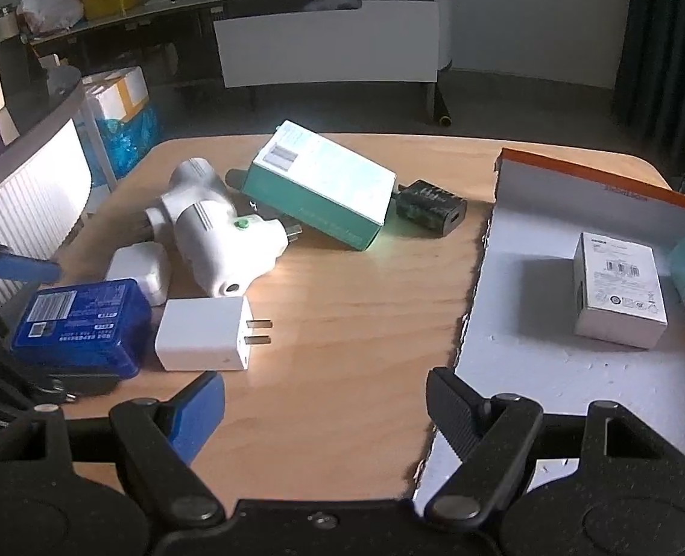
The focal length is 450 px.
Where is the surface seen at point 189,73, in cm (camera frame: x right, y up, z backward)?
(-49.5, 67.0, -130.8)

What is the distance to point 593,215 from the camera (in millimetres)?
309

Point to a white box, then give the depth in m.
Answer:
(621, 288), 0.232 m

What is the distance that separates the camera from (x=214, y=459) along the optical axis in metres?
0.204

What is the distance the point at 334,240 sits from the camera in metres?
0.318

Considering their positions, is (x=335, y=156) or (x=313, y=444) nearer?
(x=313, y=444)

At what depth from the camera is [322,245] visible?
31.6 centimetres

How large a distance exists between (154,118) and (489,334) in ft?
4.275

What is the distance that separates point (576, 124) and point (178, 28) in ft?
4.341

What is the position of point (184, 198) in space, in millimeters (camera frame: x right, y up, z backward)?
(-108, 54, -293)

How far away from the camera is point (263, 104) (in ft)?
4.691

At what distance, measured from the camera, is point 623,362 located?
22.4 centimetres

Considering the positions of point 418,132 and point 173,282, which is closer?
point 173,282

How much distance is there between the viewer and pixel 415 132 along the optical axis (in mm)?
1222

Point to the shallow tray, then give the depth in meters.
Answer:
[521, 270], 0.284 meters

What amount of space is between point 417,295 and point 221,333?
0.120 m

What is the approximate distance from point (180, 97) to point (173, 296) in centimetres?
140.8

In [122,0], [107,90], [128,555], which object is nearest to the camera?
[128,555]

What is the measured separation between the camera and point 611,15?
3.764ft
